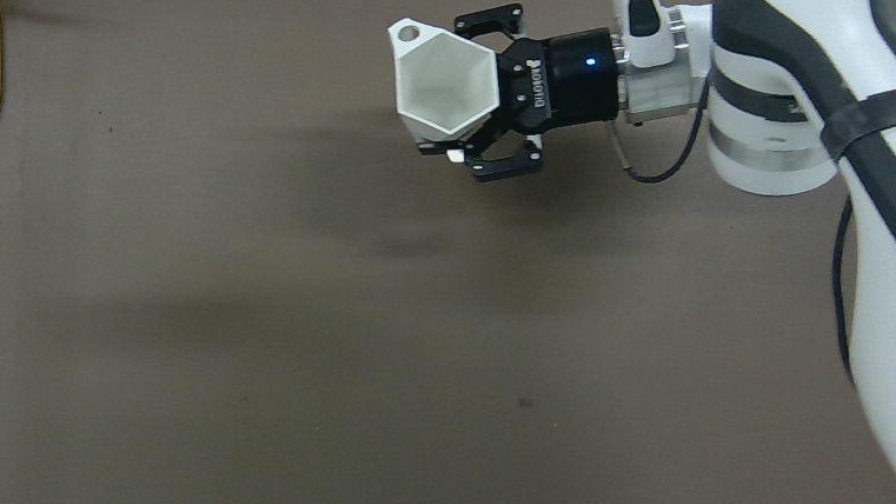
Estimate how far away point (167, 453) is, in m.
0.836
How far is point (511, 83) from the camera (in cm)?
66.8
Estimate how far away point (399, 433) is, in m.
0.838
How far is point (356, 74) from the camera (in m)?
0.866
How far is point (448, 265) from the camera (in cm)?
84.7
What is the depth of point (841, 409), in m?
0.842
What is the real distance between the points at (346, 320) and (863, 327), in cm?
50.6
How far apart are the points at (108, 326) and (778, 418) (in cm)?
70.9
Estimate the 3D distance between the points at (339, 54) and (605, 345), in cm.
42.0
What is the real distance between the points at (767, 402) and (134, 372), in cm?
66.3
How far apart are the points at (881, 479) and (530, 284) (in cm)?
41.7
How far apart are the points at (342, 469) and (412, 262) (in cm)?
22.7
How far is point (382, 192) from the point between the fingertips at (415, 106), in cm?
17.1
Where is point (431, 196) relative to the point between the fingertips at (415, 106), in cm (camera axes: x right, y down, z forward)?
2.4, 7.2, 15.7
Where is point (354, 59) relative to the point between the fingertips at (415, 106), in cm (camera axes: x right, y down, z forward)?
-5.8, -7.6, 17.2
